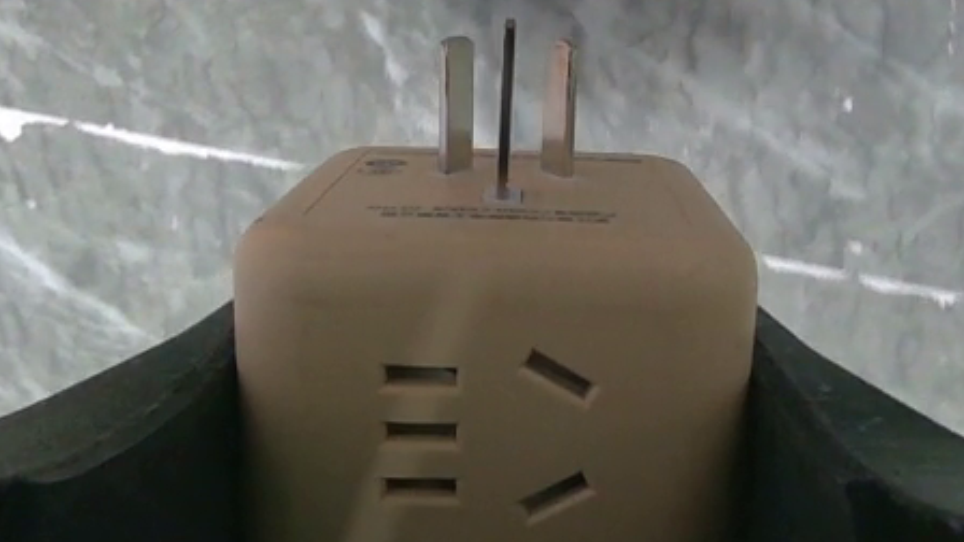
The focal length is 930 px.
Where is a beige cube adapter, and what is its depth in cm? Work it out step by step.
Position in the image: (495, 308)
Edge pixels: (237, 357), (749, 357)
Apparent size = 749 - 237 = 512 px
Physical size ≈ 5.3 cm
Distance from the camera = focal length * physical size / apparent size = 930 * 5.3 / 512 = 9.6 cm
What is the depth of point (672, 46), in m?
0.202
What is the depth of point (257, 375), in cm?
9.5
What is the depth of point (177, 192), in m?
0.248
